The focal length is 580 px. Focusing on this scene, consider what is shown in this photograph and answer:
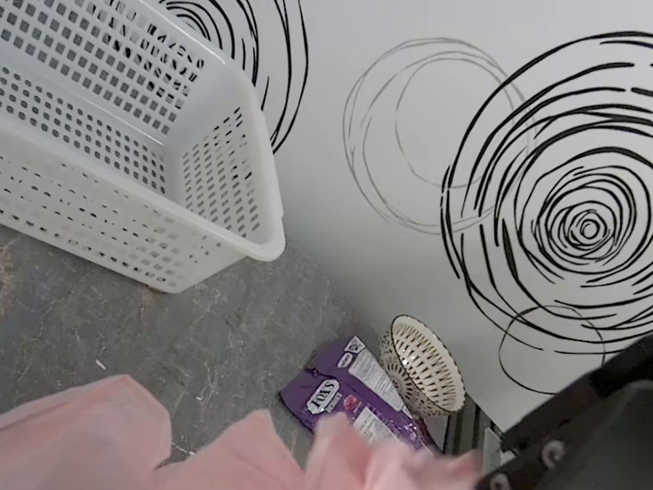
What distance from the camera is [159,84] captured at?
59.3cm

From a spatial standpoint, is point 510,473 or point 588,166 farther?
point 588,166

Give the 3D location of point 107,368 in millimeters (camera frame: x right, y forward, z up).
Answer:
(-158, 400, -84)

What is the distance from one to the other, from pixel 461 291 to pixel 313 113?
0.270 meters

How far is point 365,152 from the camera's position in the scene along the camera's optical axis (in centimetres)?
71.4

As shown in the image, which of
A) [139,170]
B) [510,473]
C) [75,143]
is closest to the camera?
[510,473]

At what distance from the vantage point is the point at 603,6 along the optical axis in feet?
2.014

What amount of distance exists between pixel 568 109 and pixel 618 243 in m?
0.149

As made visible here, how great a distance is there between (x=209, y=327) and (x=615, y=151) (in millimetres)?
450

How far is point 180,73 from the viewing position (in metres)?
0.596

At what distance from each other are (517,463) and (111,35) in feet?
1.719

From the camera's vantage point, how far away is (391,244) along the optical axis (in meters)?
0.739

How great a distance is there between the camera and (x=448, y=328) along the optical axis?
75.3 centimetres

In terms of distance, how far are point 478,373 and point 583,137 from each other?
0.289 m

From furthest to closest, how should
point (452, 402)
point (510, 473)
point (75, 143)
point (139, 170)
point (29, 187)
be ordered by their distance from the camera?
point (452, 402) > point (139, 170) > point (75, 143) > point (29, 187) > point (510, 473)

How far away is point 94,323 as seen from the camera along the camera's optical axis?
0.418 meters

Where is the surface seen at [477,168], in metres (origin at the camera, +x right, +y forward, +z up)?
(0.165, 0.688, 0.072)

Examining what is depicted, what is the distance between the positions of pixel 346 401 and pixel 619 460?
41.8 centimetres

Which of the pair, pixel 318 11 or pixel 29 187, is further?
pixel 318 11

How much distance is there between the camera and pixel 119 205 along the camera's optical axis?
0.392 meters

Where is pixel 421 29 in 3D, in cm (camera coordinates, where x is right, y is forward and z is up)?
(9.5, 66.1, 20.2)

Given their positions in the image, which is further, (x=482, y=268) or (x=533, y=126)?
(x=482, y=268)

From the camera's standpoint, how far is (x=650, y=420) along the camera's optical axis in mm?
131
